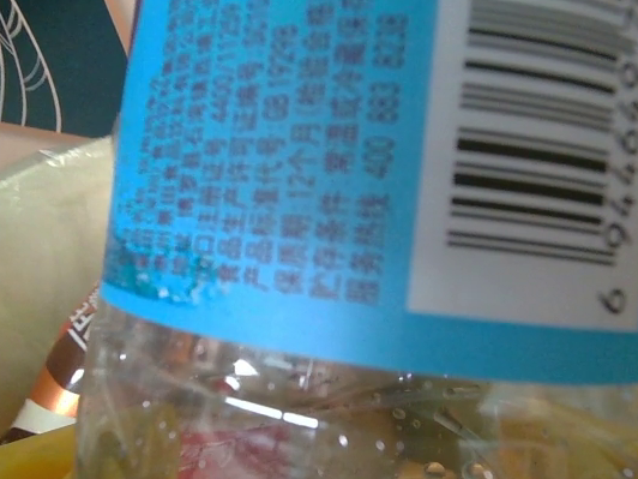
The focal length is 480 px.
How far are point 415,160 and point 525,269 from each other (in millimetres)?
17

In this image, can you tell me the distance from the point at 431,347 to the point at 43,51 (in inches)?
19.35

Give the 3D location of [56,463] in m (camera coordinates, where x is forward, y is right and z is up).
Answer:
(0.070, -0.039, -0.034)

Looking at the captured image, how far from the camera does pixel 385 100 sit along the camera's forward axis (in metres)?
0.05

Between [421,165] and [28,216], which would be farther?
[28,216]

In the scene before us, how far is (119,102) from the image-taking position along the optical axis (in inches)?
17.64

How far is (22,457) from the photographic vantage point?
0.228 feet

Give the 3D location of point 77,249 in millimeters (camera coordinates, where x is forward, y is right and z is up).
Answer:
(201, -102, -4)

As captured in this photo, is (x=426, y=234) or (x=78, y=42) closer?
(x=426, y=234)

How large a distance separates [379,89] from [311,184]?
1.2cm

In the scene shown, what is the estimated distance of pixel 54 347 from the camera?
19.1 centimetres

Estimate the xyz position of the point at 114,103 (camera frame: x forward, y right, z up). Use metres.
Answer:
(0.450, -0.192, 0.127)

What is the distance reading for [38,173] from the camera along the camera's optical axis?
0.19 m

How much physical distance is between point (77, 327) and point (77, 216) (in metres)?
0.04

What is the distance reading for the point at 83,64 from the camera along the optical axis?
424 mm

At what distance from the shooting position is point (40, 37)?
0.42m

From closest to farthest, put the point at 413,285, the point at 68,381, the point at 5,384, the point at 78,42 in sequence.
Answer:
1. the point at 413,285
2. the point at 68,381
3. the point at 5,384
4. the point at 78,42

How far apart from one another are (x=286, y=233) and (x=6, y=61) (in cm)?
52.2

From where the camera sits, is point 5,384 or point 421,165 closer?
point 421,165

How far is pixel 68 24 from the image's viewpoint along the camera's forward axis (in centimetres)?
39.5

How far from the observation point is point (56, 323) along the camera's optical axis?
214 millimetres

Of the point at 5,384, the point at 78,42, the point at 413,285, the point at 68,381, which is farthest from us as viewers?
the point at 78,42

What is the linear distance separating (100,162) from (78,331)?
0.224ft
